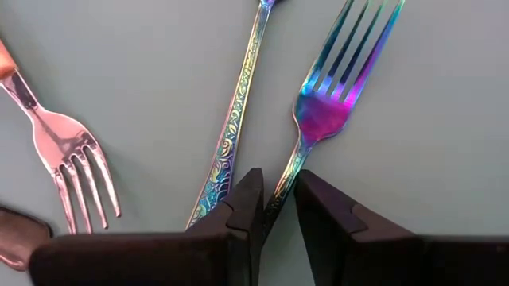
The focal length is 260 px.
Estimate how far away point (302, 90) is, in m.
0.11
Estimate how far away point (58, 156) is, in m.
0.11
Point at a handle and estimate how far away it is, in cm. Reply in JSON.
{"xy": [216, 187], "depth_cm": 10.4}
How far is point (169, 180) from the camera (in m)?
0.11
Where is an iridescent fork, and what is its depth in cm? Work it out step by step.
Location: (322, 111)
Edges: (296, 100), (344, 123)
Apparent span = √((344 − 296)² + (123 − 100)²) = 53 px
True span ≈ 2.2 cm
Distance = focal length × true span / apparent span = 260 × 2.2 / 53 = 10.8 cm
